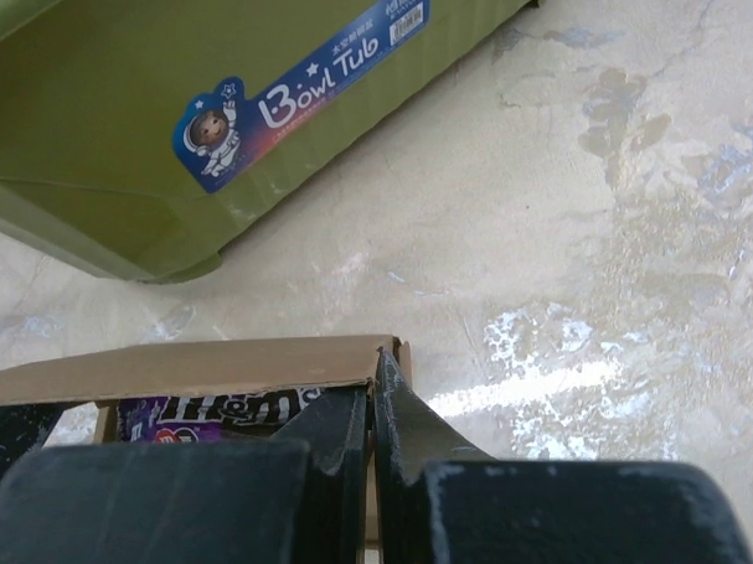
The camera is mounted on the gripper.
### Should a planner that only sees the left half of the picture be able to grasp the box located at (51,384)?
yes

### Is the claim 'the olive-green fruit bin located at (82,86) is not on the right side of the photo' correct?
yes

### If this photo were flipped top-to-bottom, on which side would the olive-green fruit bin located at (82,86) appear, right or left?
left

